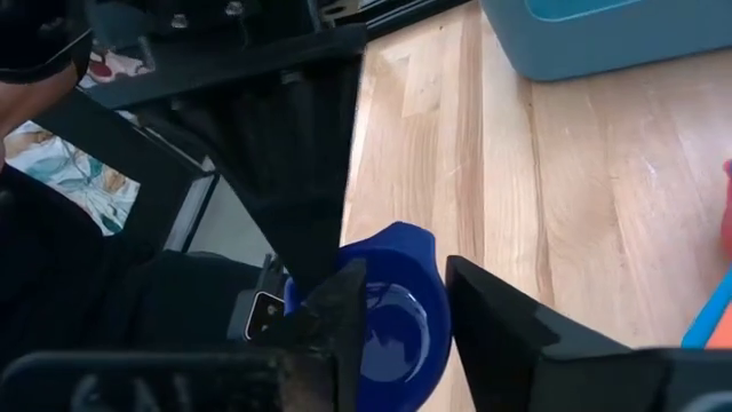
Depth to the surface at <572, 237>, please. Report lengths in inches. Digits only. 10.5
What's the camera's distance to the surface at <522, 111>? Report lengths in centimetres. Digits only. 34.4
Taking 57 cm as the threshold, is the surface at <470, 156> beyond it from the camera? No
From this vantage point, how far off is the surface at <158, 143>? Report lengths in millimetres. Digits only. 2288
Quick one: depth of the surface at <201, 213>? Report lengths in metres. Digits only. 2.281
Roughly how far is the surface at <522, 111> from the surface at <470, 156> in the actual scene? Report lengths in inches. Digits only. 2.5
